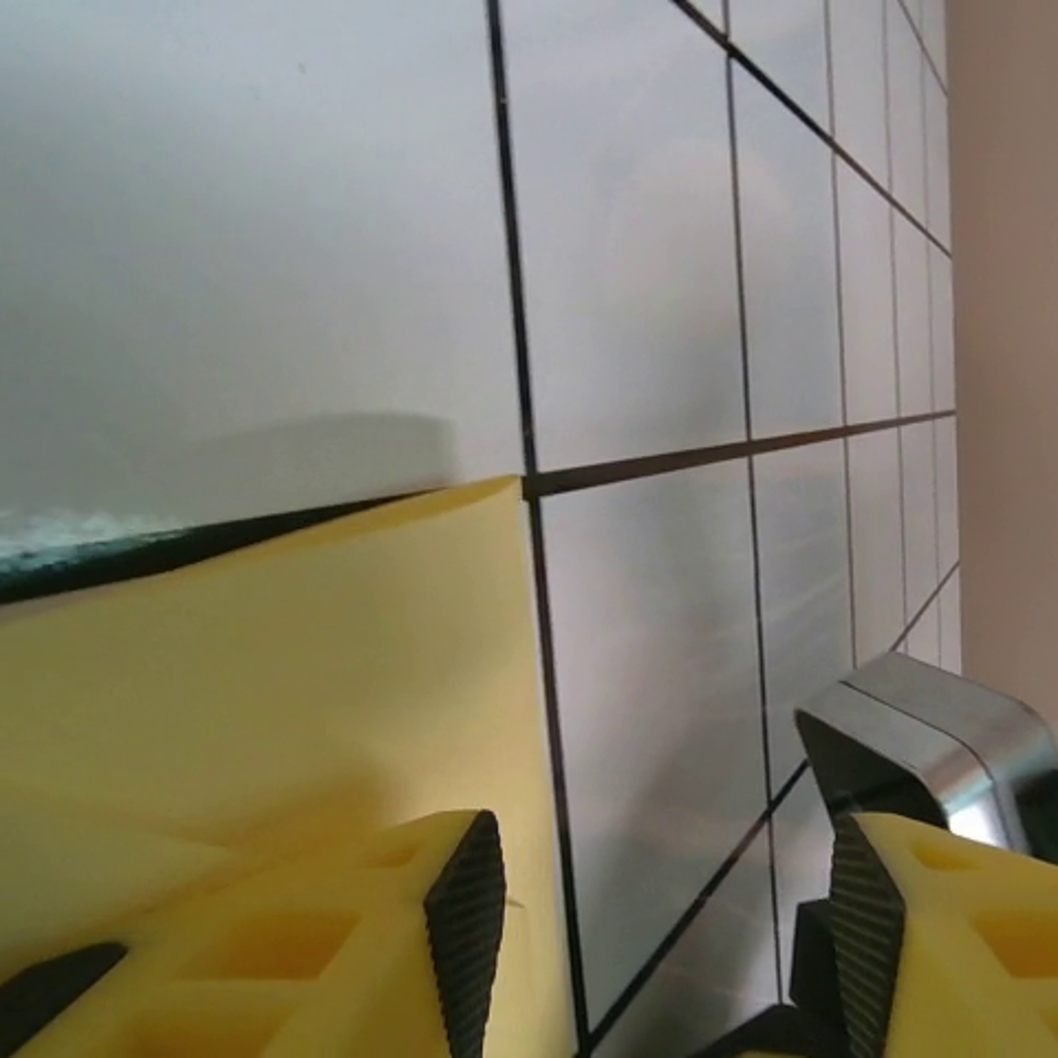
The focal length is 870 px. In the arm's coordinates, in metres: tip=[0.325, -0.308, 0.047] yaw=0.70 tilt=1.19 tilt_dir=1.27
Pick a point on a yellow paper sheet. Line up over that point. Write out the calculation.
Yellow paper sheet: pixel (294, 693)
Going straight down, the gripper lands at: (400, 812)
Offset right in the image ≈ -0.017 m
Offset up in the image ≈ 0.017 m
Image right, in the arm's axes = (cos(yaw), sin(yaw)) = (cos(0.70), sin(0.70)) = (0.765, 0.644)
Image up, in the arm's axes = (-sin(yaw), cos(yaw)) = (-0.644, 0.765)
Move = offset right × image right + offset up × image up = -0.017 × (0.765, 0.644) + 0.017 × (-0.644, 0.765) = (-0.024, 0.002) m
Target = tip + move = (0.325, -0.308) + (-0.024, 0.002) = (0.301, -0.306) m
Distance to move = √((-0.024)² + 0.002²) = 0.024 m
Already lined up (within 0.02 m)? 0.024 ≥ 0.02, so no
